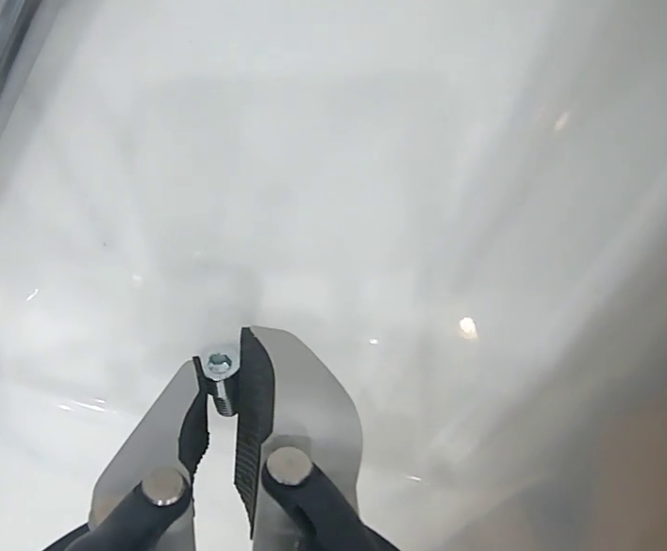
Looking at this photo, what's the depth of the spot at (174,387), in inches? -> Approximately 4.1 in.
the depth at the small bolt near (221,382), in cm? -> Approximately 11.1 cm.
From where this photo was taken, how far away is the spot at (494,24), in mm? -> Approximately 103 mm.
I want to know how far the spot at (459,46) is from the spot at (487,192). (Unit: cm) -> Approximately 3.3 cm.
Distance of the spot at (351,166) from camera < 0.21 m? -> Yep.
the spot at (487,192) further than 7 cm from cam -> Yep.
